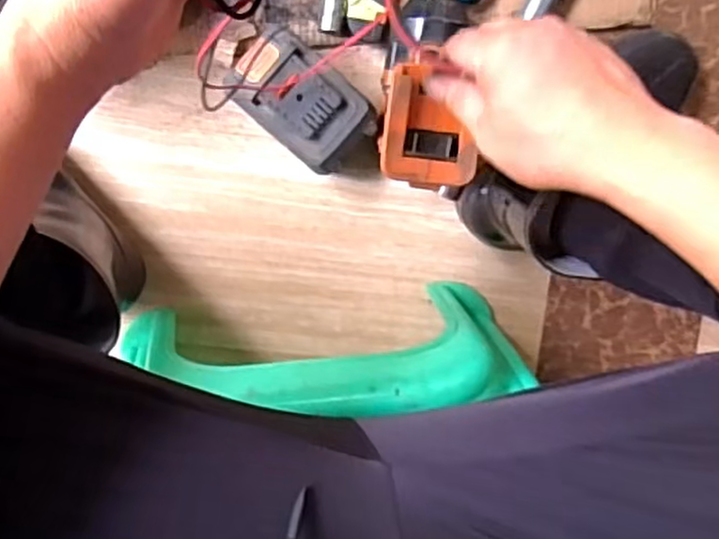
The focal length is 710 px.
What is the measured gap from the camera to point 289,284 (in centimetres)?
70.2

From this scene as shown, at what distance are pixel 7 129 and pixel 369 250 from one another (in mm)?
492

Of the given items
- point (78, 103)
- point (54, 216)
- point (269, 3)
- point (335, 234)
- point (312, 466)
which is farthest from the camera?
point (335, 234)

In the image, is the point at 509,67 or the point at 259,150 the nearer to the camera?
the point at 509,67

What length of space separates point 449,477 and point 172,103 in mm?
437

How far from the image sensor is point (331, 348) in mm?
709

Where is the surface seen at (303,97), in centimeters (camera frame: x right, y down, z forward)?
(-4.8, -14.5, 58.8)

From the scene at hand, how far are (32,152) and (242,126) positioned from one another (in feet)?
1.410

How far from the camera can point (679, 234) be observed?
13.69 inches

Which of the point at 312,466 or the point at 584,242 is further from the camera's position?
the point at 584,242

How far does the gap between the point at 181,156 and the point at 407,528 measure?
42.6cm

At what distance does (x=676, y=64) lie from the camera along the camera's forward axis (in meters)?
0.670

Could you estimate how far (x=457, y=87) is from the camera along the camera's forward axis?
0.406 meters

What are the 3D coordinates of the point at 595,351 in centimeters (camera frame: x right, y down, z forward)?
(22.2, 7.5, 76.2)

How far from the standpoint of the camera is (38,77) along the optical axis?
0.769 feet

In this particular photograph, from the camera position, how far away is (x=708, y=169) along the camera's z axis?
13.31 inches

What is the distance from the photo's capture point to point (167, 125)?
0.654 metres

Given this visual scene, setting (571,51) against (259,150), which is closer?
(571,51)

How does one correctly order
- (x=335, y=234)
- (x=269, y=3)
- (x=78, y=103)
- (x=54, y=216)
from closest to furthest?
(x=78, y=103) → (x=54, y=216) → (x=269, y=3) → (x=335, y=234)

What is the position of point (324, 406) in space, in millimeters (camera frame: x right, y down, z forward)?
(-26, 89, 491)

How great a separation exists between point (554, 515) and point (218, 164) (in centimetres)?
43.1

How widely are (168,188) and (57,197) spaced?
4.80 inches

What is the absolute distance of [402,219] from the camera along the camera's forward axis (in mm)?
707
